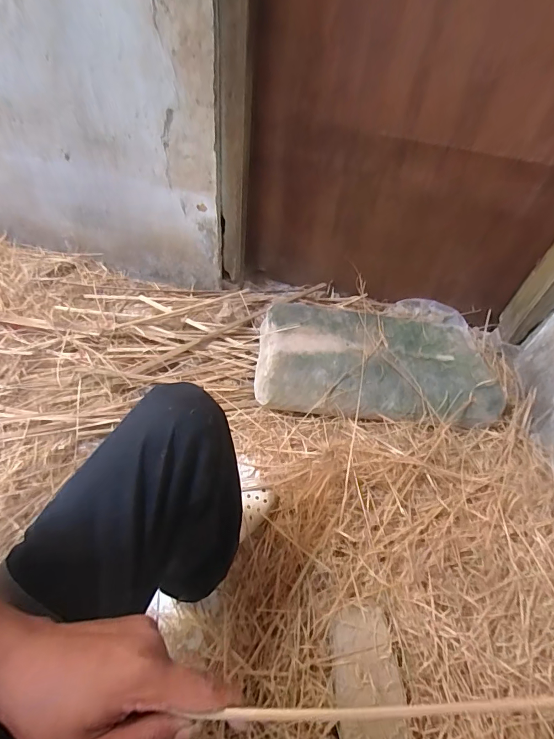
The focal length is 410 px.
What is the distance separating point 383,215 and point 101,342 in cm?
83.3

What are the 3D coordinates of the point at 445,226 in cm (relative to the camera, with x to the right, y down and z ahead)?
(44.8, -38.0, 109.8)

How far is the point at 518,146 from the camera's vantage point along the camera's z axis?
0.926 metres

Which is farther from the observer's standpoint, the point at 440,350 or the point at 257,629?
the point at 440,350

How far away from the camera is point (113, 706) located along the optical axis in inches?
9.17

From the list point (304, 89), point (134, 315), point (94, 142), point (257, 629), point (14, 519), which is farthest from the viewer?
point (134, 315)

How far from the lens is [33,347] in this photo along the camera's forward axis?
1.080 meters

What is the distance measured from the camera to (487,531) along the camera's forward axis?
2.718ft

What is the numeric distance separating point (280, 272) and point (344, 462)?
2.255ft

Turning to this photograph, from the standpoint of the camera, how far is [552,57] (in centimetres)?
80.3

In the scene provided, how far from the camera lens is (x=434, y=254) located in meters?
1.166

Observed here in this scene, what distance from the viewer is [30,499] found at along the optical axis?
842 millimetres

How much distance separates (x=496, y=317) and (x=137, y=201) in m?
1.088

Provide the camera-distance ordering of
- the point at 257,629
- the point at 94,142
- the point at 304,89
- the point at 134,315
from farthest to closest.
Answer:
the point at 134,315 > the point at 94,142 > the point at 304,89 > the point at 257,629

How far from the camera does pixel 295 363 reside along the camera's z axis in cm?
100.1

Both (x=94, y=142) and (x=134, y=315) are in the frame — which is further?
(x=134, y=315)

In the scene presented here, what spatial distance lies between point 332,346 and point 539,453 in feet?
1.798

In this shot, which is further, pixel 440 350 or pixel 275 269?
pixel 275 269

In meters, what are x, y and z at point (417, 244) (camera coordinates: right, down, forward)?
(0.394, -0.350, 1.155)

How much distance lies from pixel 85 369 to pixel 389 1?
103.9cm

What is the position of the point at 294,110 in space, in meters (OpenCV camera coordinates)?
(0.040, -0.597, 0.950)

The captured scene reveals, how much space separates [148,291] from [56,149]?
0.427 meters

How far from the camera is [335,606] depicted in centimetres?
74.1
